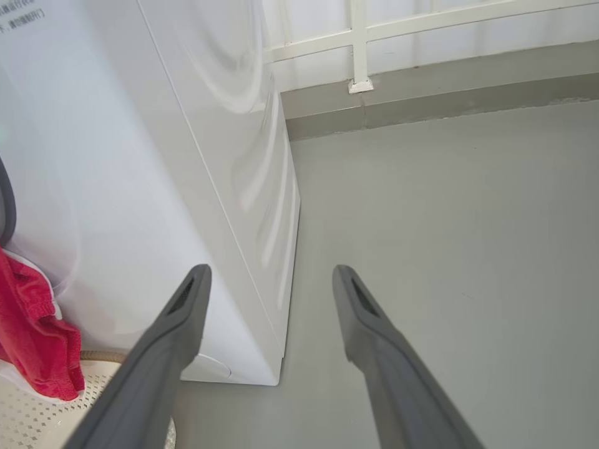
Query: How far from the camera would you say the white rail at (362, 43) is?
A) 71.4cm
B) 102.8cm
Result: B) 102.8cm
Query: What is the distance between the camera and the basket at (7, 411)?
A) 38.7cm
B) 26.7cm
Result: A) 38.7cm
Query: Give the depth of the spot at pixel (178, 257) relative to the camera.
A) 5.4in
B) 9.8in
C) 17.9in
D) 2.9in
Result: B) 9.8in
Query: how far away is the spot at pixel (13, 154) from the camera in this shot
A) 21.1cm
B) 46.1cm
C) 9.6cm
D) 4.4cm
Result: A) 21.1cm
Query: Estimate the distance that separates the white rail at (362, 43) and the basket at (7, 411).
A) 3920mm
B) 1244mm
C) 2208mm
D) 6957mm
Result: B) 1244mm
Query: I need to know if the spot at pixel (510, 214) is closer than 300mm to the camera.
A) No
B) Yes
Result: A) No
